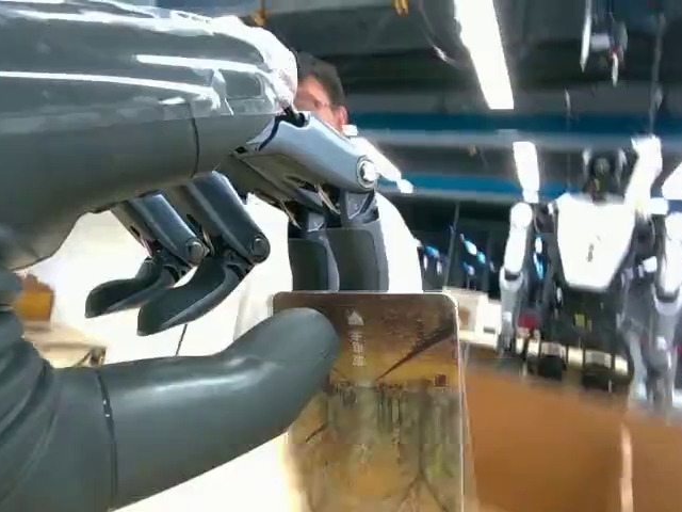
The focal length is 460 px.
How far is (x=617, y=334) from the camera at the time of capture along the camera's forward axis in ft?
5.574

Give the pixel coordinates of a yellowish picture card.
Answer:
(375, 410)

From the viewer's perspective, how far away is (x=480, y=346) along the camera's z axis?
235.7 centimetres

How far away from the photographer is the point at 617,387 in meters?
1.680

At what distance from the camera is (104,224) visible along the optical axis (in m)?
0.813

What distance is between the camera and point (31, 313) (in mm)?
855

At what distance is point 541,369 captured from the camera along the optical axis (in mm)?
1828
